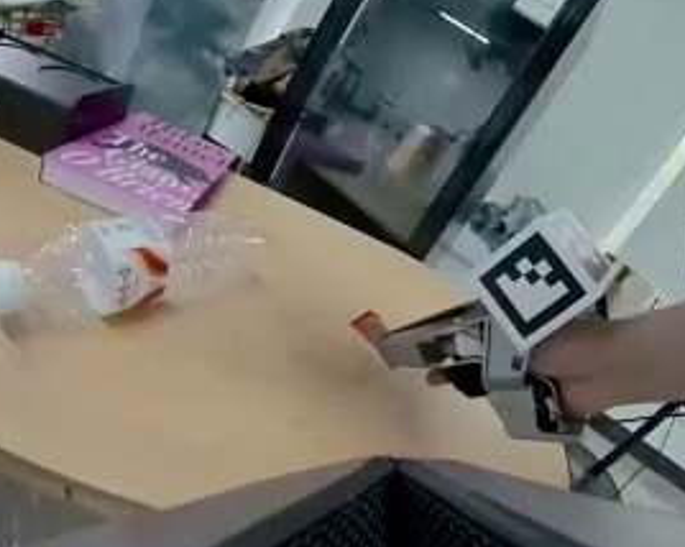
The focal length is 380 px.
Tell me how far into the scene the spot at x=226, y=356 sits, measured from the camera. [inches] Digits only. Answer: 12.3
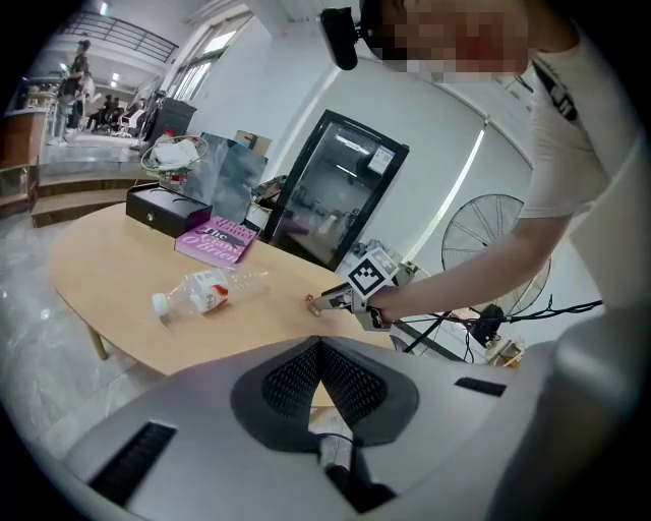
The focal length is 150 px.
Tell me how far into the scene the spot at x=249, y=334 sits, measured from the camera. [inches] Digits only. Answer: 9.8
